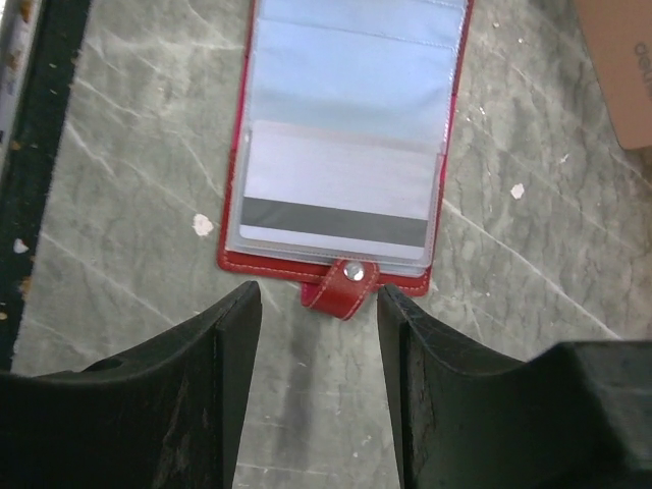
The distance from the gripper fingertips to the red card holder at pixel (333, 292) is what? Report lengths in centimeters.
3.3cm
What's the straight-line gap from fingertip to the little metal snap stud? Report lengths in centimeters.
3.7cm
